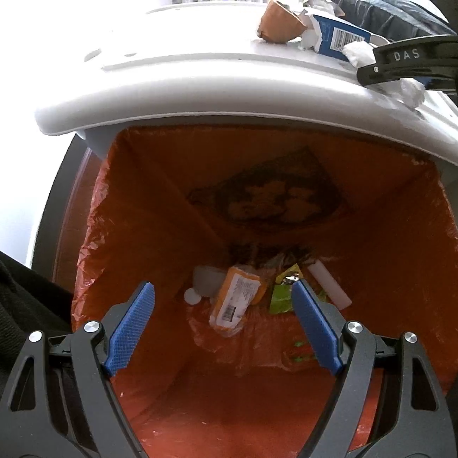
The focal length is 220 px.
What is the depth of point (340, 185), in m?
0.215
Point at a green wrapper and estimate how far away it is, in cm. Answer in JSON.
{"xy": [281, 299], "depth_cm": 36.4}
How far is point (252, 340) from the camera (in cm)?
35.0
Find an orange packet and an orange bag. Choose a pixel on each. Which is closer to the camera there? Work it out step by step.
Orange packet: pixel (237, 299), depth ≈ 36.1 cm
Orange bag: pixel (399, 247), depth ≈ 22.3 cm
Compare the depths: 22.3 < 36.1
Closer: orange bag
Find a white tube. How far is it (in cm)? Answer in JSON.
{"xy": [328, 289], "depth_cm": 37.2}
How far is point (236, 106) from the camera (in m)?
0.124
